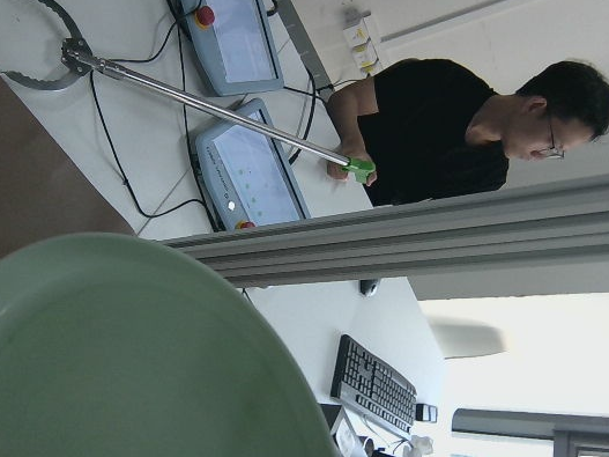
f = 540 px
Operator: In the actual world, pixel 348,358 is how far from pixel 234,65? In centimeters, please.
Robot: 67.7 cm
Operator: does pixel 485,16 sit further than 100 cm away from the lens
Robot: Yes
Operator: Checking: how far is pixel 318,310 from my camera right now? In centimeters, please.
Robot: 116.2 cm
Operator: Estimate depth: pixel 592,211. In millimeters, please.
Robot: 376 mm
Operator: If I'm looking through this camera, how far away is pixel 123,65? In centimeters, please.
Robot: 79.5 cm
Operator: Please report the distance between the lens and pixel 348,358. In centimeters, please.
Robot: 121.8 cm
